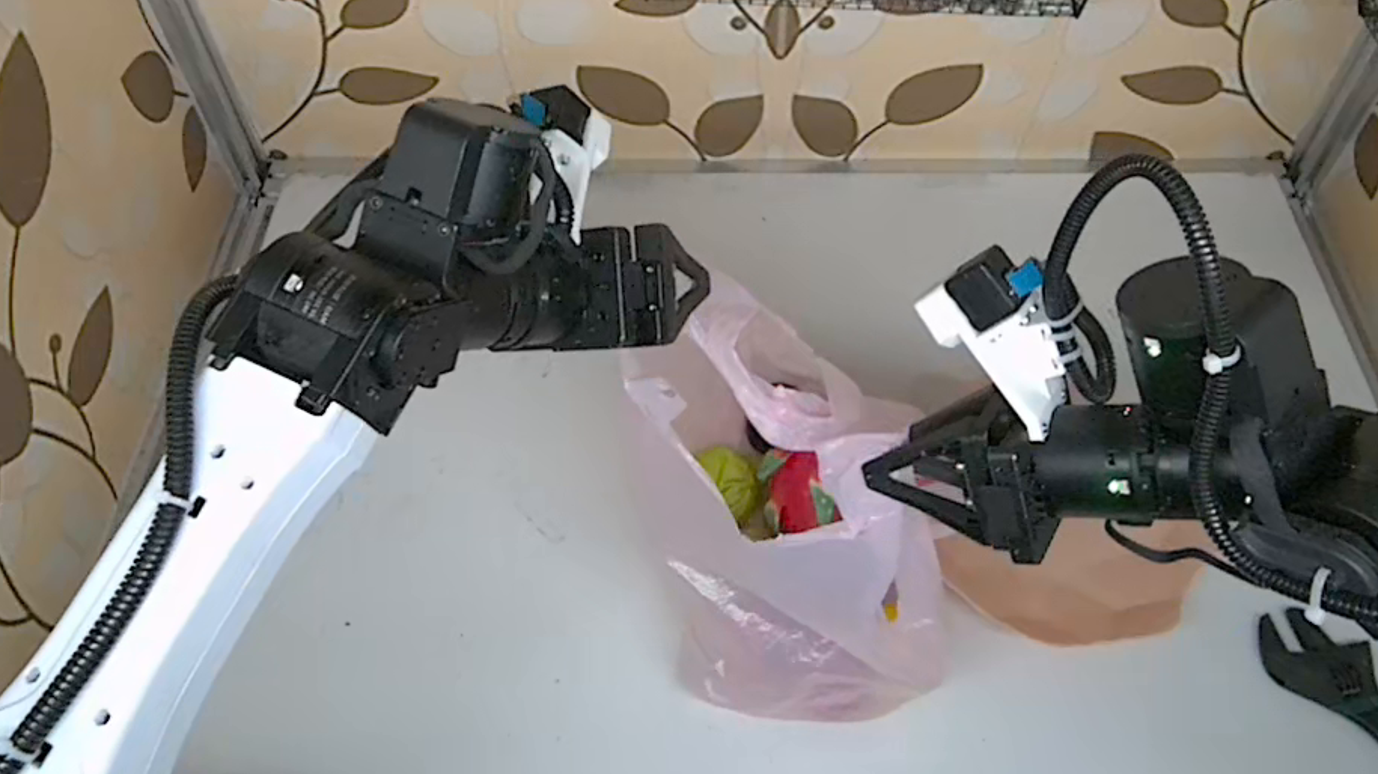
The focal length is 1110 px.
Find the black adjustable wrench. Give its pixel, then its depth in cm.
(1312, 670), 86.8 cm
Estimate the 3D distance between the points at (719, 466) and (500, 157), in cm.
47.8
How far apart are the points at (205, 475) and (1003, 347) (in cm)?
36.5
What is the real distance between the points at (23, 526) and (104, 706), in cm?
58.8
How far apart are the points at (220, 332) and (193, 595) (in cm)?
10.6
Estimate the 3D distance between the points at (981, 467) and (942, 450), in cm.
2.3
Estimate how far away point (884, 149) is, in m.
1.246
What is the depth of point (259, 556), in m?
0.433
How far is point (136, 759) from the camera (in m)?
0.404
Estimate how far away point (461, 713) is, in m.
1.317
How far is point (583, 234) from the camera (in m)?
0.602
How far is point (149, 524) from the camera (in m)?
0.425
